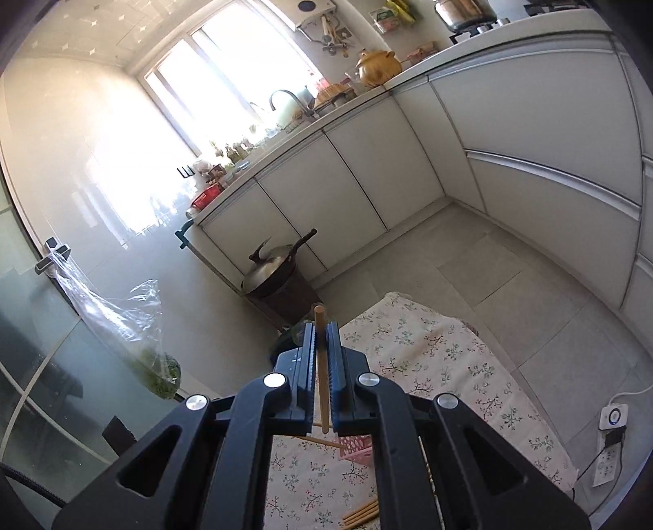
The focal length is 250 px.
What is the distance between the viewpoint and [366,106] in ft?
3.285

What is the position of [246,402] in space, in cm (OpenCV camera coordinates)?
(-2.3, 4.0, 6.6)

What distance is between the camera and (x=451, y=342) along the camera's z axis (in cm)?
47.0

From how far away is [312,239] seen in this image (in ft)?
4.339

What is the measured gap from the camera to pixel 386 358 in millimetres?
536

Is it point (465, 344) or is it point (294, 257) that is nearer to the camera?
point (465, 344)

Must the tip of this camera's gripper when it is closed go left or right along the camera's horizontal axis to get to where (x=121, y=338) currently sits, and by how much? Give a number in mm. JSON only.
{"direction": "left", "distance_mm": 385}

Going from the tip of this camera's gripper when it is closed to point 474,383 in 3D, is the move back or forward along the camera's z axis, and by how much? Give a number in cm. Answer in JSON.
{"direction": "forward", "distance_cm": 23.7}

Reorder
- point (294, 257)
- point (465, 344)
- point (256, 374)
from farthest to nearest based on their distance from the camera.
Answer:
point (294, 257), point (256, 374), point (465, 344)

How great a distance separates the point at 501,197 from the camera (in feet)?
2.387

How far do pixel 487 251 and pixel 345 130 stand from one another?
844mm

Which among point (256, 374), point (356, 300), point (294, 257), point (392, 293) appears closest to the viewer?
point (392, 293)

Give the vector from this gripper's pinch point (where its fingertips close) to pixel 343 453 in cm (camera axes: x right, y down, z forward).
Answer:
(3.4, 26.4, 20.1)

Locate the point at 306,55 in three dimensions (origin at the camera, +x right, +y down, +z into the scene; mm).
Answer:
(-108, -1452, 1236)

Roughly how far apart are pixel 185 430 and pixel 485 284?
0.986 metres

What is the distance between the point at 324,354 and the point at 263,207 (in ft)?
3.878

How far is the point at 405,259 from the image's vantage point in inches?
47.72

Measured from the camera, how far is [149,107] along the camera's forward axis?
1235mm

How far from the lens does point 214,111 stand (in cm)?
146.4

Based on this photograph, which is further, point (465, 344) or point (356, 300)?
point (356, 300)

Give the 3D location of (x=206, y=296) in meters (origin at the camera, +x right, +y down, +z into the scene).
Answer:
(-0.492, 0.114, 0.985)

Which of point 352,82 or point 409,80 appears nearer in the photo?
point 409,80

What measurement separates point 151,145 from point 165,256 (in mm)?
824

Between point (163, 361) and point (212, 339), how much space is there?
0.513 m

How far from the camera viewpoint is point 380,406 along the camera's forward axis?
64 mm

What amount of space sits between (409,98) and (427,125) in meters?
0.149

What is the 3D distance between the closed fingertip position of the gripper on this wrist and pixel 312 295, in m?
1.125
